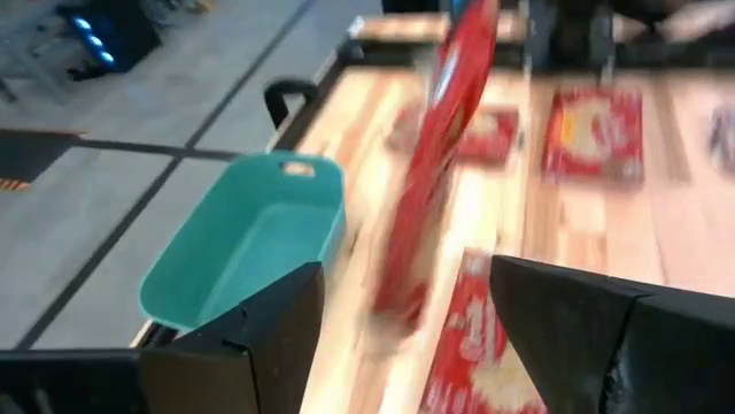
Input: the spot at [186, 100] or the spot at [223, 27] nearer to camera
Output: the spot at [186, 100]
Input: the spot at [178, 113] or the spot at [164, 271] nearer to camera
Output: the spot at [164, 271]
Input: the spot at [196, 124] or the spot at [148, 376] nearer to camera
Output: the spot at [148, 376]
